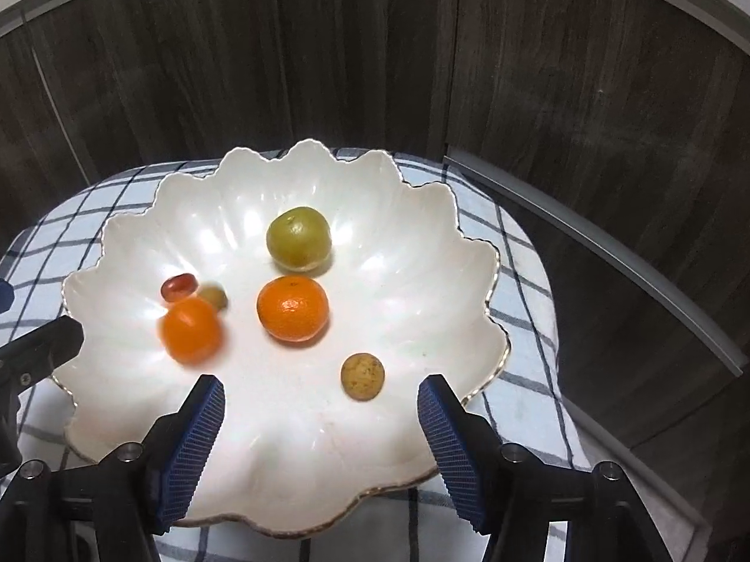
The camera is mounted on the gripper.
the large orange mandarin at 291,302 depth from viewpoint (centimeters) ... 21.9
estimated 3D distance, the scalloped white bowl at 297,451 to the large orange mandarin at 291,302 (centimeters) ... 8.9
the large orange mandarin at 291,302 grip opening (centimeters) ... 4.5
